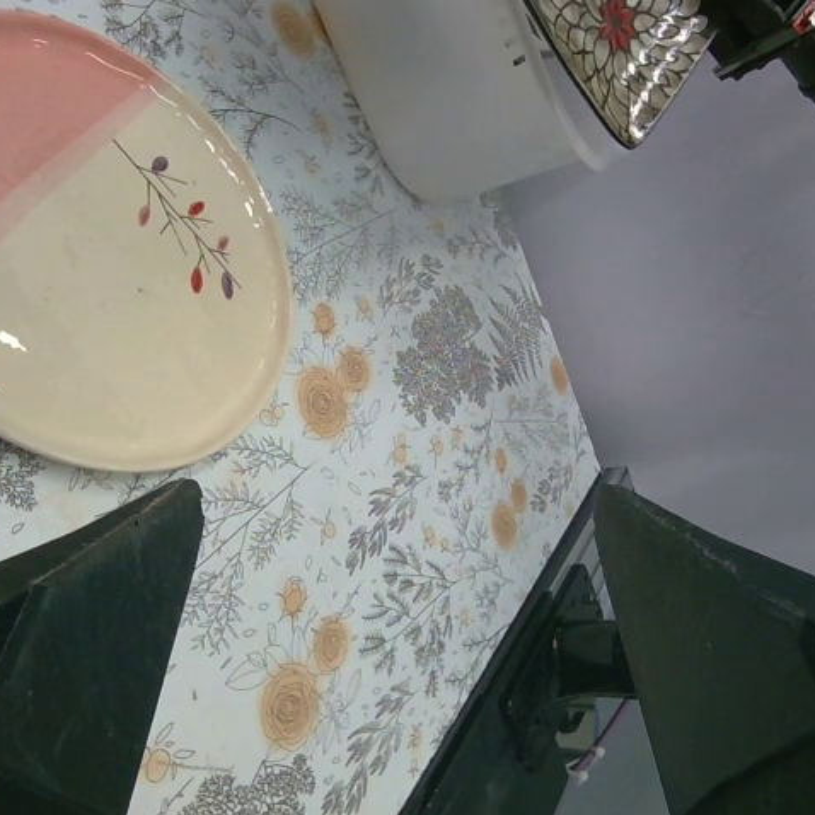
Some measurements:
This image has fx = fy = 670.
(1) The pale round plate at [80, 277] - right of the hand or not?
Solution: no
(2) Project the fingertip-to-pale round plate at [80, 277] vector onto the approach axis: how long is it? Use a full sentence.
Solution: Looking down the gripper's axis, the fingertips are behind the pale round plate at [80, 277] by 0.157 m.
